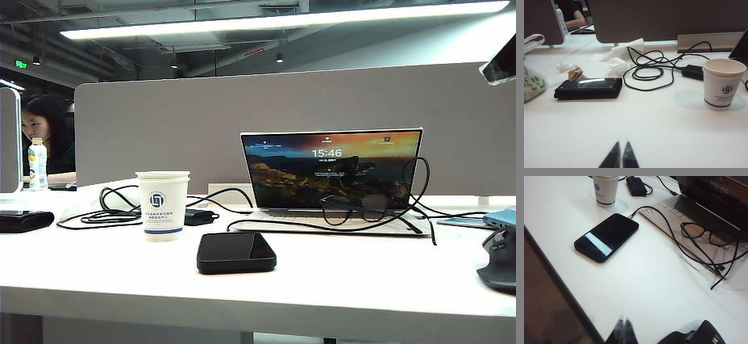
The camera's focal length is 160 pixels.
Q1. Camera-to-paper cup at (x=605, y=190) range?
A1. 41.5 cm.

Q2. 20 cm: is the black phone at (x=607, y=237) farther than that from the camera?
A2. Yep.

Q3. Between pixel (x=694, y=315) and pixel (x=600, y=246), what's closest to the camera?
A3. Pixel (x=694, y=315).

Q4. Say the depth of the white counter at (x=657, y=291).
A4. 30.9 cm.

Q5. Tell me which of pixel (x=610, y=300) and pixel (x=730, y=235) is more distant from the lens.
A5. Pixel (x=730, y=235).

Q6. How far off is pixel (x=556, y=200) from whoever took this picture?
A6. 44.9 cm.

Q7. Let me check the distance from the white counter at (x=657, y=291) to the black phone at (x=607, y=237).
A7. 16.9 cm.

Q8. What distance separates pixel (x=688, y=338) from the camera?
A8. 22.0 cm.

